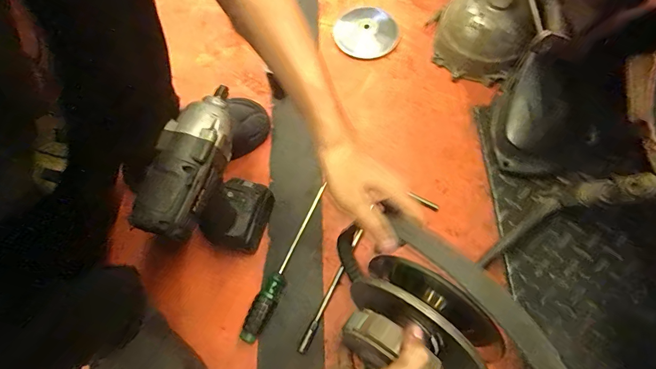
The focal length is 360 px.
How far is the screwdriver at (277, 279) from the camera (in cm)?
56.6
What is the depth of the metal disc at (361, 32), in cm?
73.8
